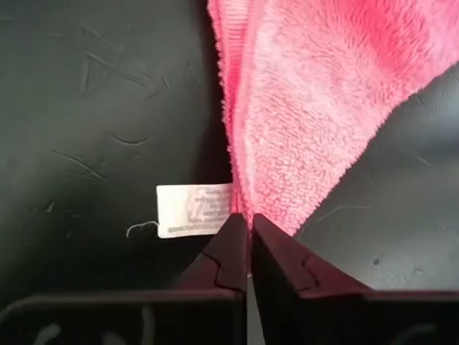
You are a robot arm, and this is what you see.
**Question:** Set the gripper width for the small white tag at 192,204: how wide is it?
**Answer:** 1.9 centimetres, roughly.

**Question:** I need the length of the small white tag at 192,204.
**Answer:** Roughly 2.8 centimetres at its longest.

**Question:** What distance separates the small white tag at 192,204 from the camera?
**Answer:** Estimated at 12.1 centimetres.

